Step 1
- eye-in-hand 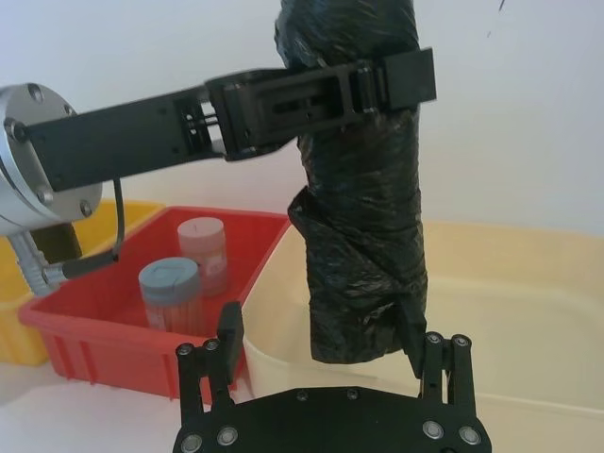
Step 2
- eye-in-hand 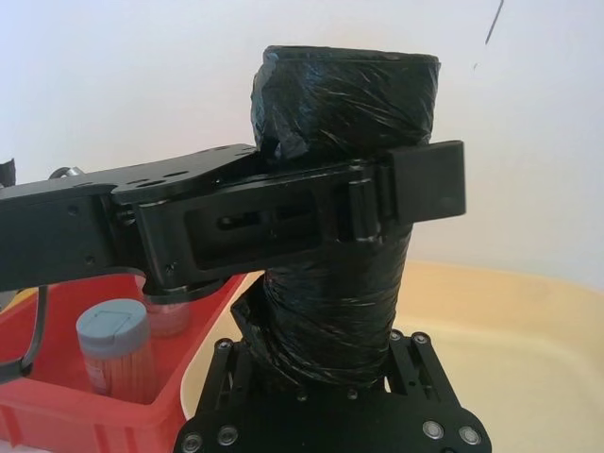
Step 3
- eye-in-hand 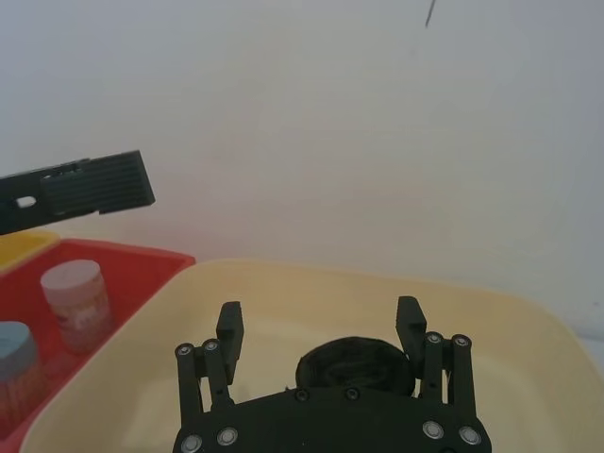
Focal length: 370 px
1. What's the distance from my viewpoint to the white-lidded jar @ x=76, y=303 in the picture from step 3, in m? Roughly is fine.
About 0.34 metres.
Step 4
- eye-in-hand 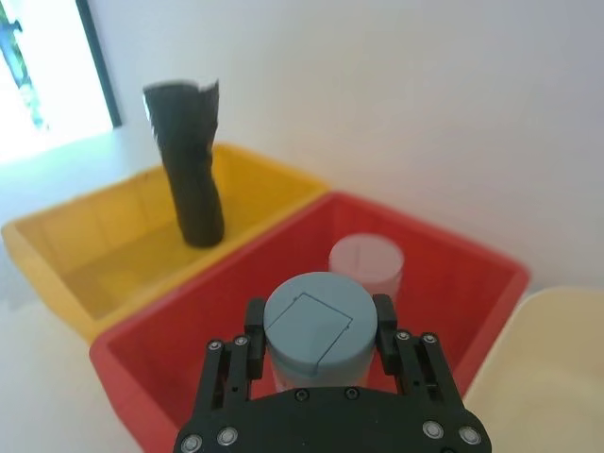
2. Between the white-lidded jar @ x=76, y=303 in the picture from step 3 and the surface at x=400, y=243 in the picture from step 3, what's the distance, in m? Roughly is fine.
About 0.33 metres.
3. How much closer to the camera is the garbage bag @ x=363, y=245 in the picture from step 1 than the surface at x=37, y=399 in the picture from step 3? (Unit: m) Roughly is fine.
0.13 metres.
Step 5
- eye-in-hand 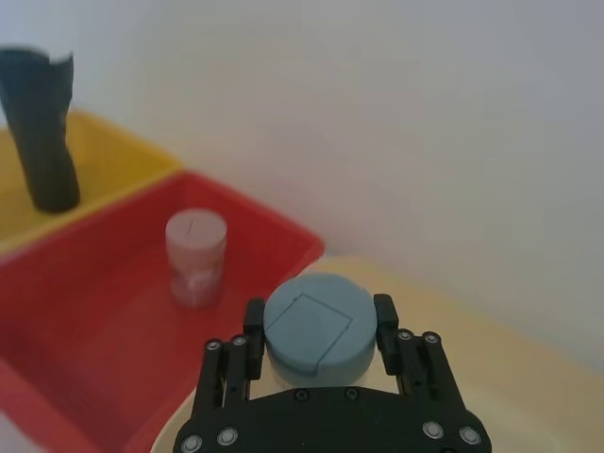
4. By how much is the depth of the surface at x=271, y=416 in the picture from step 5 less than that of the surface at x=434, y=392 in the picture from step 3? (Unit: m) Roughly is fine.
0.02 metres.
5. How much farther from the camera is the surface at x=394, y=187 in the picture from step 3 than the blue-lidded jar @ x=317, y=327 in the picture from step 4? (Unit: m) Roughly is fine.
0.25 metres.
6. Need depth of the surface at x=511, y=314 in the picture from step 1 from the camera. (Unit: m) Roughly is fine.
About 0.40 metres.
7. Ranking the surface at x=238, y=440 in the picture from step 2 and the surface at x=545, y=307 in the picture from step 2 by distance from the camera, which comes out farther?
The surface at x=545, y=307 in the picture from step 2.
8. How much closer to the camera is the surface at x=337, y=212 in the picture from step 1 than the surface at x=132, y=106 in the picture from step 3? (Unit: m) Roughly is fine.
0.27 metres.
